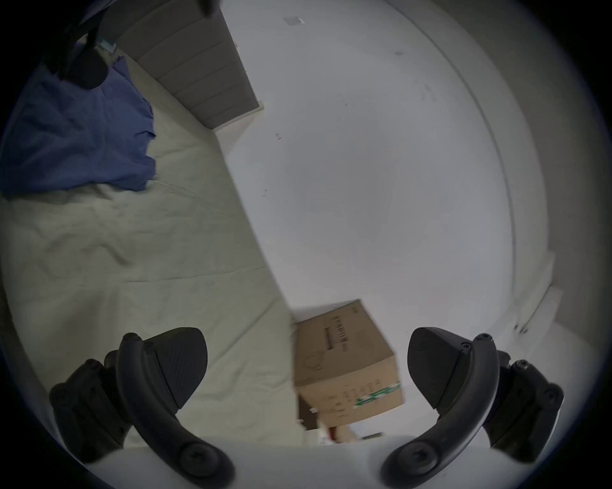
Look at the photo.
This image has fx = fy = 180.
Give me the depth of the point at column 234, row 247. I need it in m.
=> 0.733 metres.
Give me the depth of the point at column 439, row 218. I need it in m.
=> 1.132 metres.
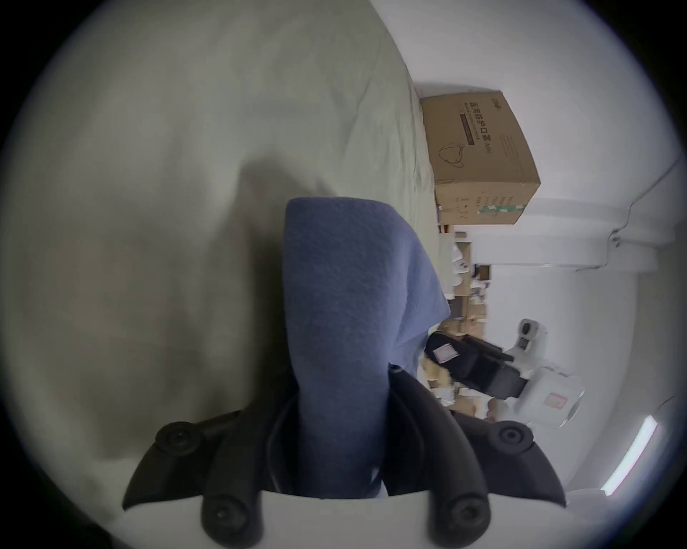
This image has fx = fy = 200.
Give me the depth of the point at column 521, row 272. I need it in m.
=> 2.272 metres.
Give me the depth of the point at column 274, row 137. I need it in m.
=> 0.076 metres.
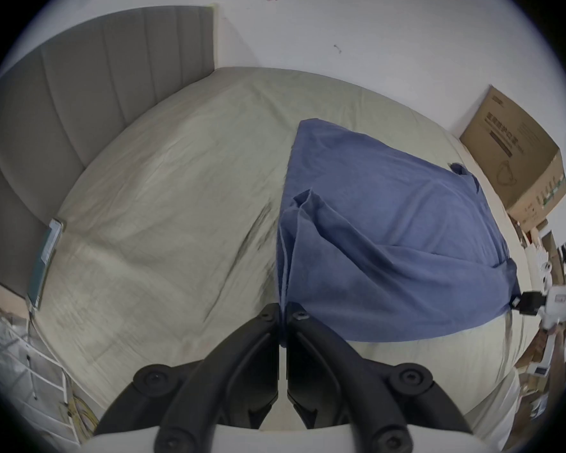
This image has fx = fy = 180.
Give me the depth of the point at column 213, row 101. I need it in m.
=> 0.376 metres.
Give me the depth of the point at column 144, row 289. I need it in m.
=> 0.145 metres.
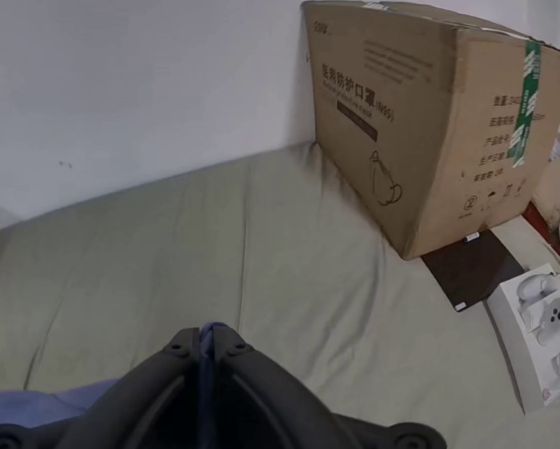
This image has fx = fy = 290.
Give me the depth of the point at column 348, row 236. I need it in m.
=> 0.707 metres.
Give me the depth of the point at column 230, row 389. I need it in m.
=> 0.076 metres.
